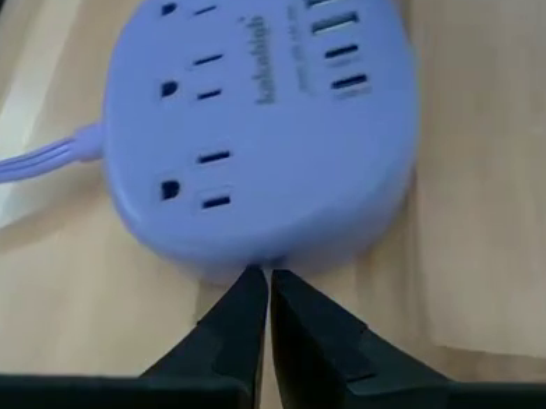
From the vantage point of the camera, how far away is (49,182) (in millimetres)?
167

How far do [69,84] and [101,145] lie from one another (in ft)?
0.212

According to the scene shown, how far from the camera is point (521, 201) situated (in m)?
0.122

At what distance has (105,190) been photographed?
0.519 feet

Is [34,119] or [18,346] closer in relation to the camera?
[18,346]

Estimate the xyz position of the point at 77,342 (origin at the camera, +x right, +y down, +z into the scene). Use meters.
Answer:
(-0.062, 0.043, 0.135)

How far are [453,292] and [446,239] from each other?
0.046ft

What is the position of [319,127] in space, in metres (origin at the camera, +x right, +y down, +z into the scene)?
(0.011, -0.019, 0.112)

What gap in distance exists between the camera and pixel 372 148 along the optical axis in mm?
107

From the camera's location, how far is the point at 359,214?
107 millimetres

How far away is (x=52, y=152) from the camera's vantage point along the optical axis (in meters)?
0.146

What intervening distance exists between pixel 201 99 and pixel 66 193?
7.4cm

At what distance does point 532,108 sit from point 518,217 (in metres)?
0.033

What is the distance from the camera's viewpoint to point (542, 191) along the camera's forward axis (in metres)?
0.122

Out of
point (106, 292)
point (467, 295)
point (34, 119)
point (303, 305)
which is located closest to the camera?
point (303, 305)

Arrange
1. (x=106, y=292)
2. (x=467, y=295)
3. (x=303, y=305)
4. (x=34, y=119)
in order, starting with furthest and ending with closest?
(x=34, y=119), (x=106, y=292), (x=467, y=295), (x=303, y=305)

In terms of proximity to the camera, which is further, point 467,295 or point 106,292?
point 106,292

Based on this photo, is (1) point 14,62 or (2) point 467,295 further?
(1) point 14,62

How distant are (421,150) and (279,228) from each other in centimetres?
5.4

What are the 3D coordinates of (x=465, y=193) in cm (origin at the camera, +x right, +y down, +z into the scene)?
(5.1, -0.3, 12.7)

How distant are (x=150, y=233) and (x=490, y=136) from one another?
0.097 meters

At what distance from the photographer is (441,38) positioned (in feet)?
0.491

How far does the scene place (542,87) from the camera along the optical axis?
13.4cm
